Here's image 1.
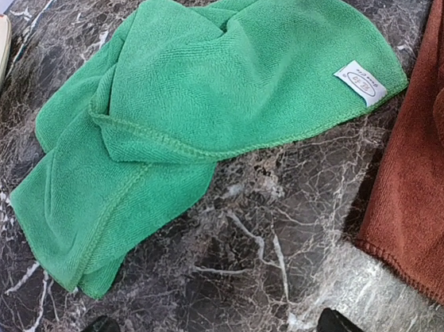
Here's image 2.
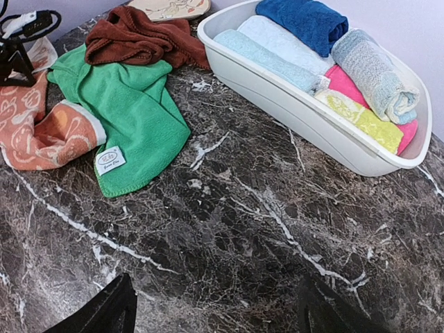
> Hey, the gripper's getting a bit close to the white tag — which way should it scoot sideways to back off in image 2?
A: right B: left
A
